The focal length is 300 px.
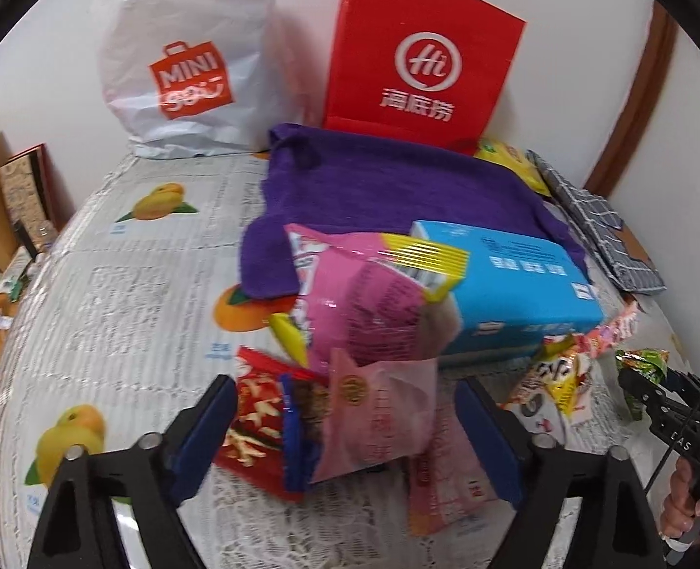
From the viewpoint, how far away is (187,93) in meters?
0.254

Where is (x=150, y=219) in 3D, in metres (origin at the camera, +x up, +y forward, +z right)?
(0.063, 0.232, -0.186)

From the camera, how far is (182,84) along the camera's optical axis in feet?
0.811

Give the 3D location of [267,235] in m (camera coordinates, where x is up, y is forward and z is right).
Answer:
(0.033, 0.196, -0.055)

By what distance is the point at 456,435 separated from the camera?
0.130m

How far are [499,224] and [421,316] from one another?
0.824 ft

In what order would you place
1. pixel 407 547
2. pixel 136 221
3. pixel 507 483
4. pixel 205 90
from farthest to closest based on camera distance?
pixel 205 90, pixel 136 221, pixel 407 547, pixel 507 483

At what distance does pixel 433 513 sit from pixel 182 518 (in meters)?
0.122

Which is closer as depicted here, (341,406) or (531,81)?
(341,406)

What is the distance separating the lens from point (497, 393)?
0.179 m

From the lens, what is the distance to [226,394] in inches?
3.66

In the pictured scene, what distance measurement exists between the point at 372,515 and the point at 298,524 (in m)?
0.036

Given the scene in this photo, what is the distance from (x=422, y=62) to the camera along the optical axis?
0.295m

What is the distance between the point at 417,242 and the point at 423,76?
0.295 meters

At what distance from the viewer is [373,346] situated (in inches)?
5.37

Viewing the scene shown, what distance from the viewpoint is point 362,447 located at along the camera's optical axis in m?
0.103

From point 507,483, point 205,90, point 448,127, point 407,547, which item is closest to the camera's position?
point 507,483

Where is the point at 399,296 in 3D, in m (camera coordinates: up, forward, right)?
(-0.006, 0.141, 0.023)

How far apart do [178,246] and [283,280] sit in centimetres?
10.2

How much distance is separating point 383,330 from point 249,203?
19.5 cm

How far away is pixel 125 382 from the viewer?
13.6 cm

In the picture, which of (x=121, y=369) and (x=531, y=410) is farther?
(x=121, y=369)
